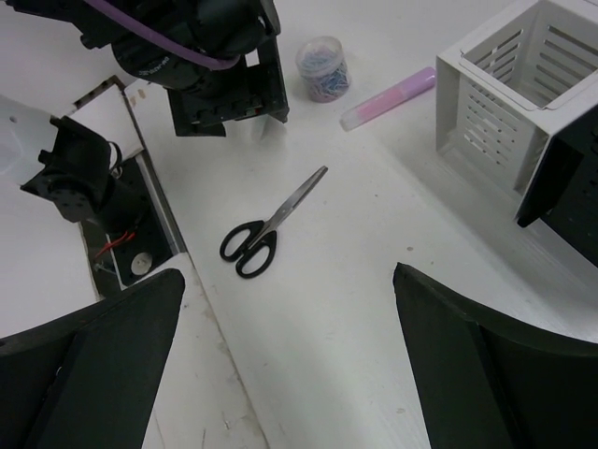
[request] How far away from the fingertips is the pink highlighter? (Unit: metres) Digits only.
[reply] 0.355
[request] Can you tell how far the white container at (x=518, y=79) is from the camera? (Unit: metres) Digits only.
[reply] 0.338
